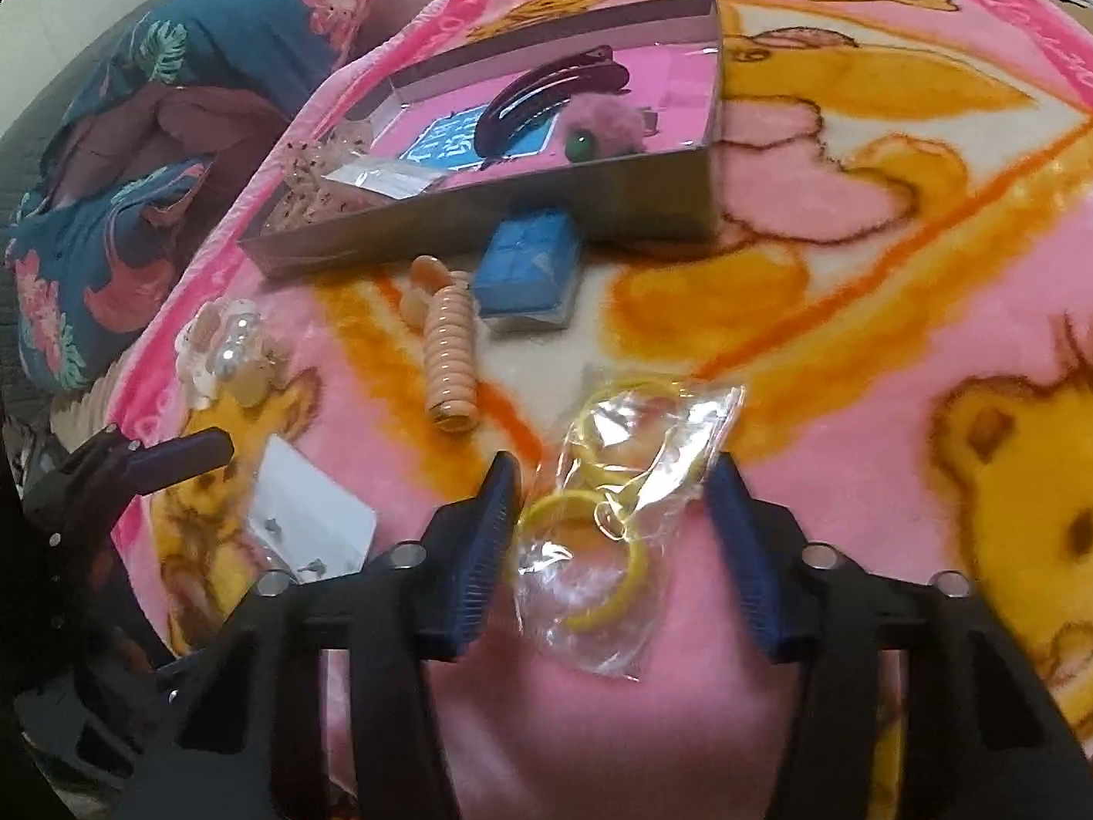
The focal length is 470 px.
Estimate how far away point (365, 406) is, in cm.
16.8
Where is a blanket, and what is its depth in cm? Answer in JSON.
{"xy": [962, 288], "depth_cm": 13.4}
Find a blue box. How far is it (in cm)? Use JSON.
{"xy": [529, 267], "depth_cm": 15.6}
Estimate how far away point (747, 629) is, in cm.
9.7
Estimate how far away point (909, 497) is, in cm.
10.4
